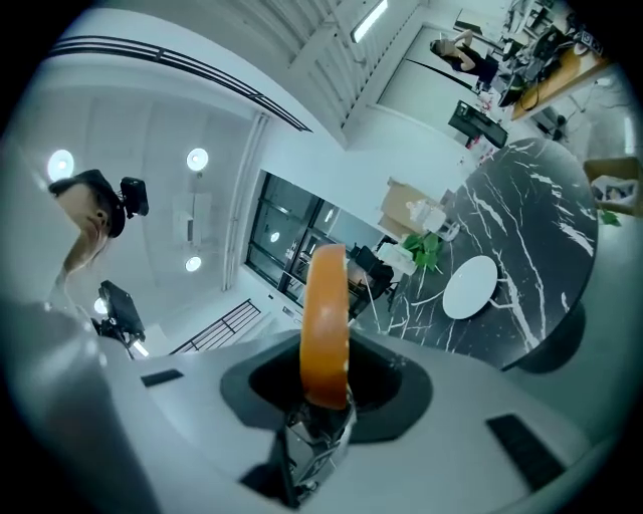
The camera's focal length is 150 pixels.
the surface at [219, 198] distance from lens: 386 centimetres.
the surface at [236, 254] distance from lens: 493 centimetres.
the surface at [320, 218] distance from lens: 392 centimetres.
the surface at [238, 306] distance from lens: 496 centimetres.
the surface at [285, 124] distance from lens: 311 centimetres.
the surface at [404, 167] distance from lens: 256 centimetres.
